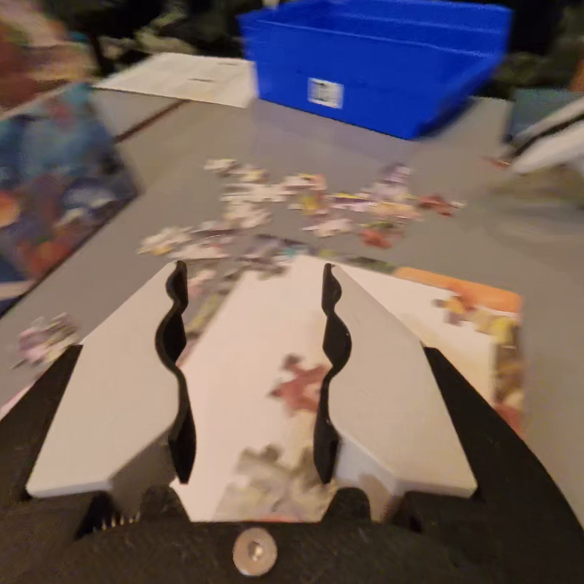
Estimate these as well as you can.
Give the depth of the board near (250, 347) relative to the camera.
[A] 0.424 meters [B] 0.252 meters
B
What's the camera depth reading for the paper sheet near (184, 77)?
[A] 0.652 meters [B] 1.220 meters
A
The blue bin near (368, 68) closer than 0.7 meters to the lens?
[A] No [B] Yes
B
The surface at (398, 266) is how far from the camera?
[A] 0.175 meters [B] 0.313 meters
B
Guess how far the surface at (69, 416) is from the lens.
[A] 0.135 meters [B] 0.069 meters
B
